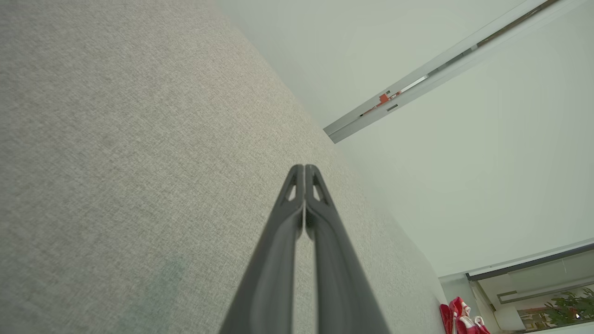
1. what's the real distance the spot at pixel [217, 236] to the spot at pixel [377, 21]
Report lengths in m. Answer in JSON.
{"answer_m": 0.669}
2. Tell me how far into the scene the spot at pixel [377, 21] sits, measured from the camera. Report lengths in m. Answer in JSON.
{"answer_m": 0.603}
3. farther from camera: the spot at pixel [468, 115] or the spot at pixel [193, 103]? Answer in JSON.
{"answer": "spot at pixel [468, 115]"}
